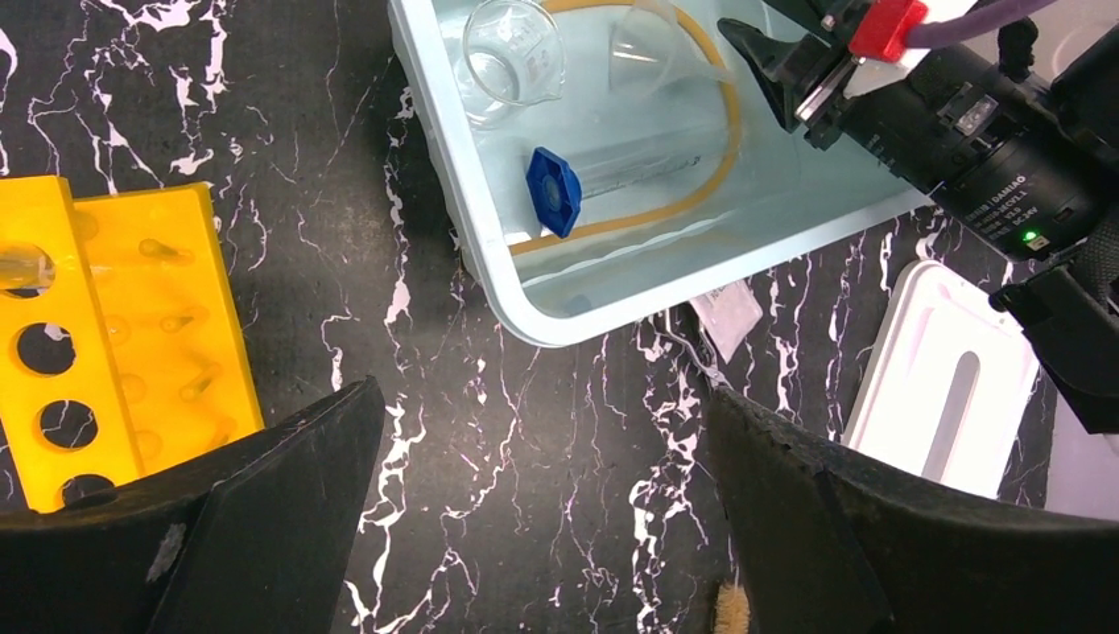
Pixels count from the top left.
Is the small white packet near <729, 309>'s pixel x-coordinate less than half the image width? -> No.
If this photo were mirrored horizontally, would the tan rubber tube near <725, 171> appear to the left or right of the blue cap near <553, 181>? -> Left.
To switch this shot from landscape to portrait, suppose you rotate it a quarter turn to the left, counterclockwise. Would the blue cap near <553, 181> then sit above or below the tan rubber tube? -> Below.
